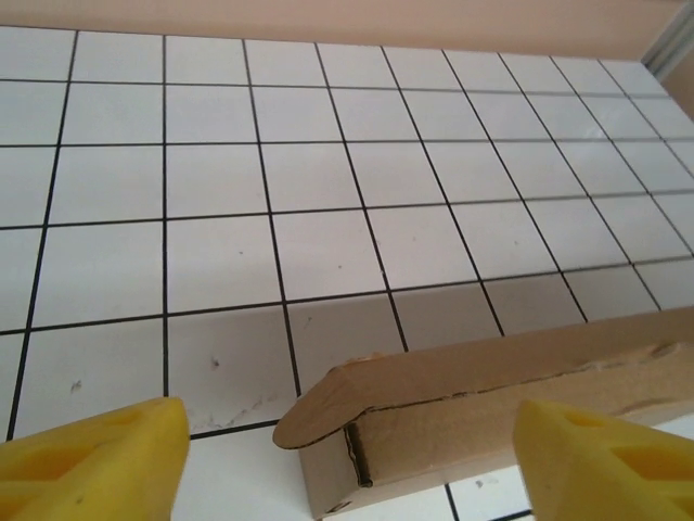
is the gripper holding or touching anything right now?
No, the yellow fingers are open and don't appear to be holding anything.
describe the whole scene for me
The camera looks across a white tiled surface with dark lines between the tiles and a few small marks on it. A long brown cardboard box-like piece with a rounded flap at its near end runs off to the right. Two yellow gripper fingers show at the bottom corners, and a plain pinkish-beige surface runs along the top.
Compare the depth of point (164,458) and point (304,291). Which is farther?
point (304,291)
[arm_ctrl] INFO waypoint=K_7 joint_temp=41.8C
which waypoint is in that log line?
K_7
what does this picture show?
A long brown cardboard piece lies on a white tiled surface with dark grid lines, seen between two yellow gripper fingers.
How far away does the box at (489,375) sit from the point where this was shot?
7.2 inches
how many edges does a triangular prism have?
9 edges
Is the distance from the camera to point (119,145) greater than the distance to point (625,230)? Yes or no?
no
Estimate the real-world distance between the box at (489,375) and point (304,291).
9.1 inches
